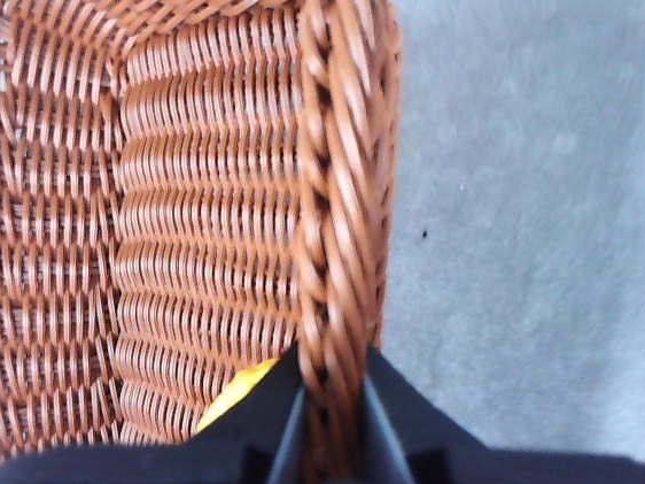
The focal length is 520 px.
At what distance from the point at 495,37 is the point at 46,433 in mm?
294

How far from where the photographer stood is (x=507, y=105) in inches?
10.96

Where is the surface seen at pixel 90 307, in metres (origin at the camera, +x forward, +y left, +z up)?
(0.230, 0.101, -0.029)

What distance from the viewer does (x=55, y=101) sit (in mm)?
221

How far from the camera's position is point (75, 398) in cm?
22.3

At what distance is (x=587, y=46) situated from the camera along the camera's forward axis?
27.0 cm

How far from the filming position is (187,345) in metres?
0.208

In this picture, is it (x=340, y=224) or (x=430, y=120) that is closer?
(x=340, y=224)

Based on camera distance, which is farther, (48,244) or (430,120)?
(430,120)

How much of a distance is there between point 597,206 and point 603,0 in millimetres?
113

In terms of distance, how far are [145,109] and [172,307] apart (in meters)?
0.085

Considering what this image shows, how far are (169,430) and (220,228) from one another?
87 mm

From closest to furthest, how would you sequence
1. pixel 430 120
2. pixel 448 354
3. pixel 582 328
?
pixel 582 328, pixel 448 354, pixel 430 120

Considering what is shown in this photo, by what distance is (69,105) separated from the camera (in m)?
0.225

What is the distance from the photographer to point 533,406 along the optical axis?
0.245m

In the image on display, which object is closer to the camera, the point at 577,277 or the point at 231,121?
the point at 231,121

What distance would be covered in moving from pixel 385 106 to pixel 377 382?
0.180ft

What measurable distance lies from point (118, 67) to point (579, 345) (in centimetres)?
24.5

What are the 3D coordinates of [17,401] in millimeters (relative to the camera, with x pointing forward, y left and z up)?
(211, 122, -64)

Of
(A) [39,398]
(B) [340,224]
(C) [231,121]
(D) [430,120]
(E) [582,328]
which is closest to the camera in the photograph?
(B) [340,224]

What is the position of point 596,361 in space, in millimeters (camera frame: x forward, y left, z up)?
(239, -128, -56)

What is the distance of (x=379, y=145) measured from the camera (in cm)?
10.1

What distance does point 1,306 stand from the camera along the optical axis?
208 mm
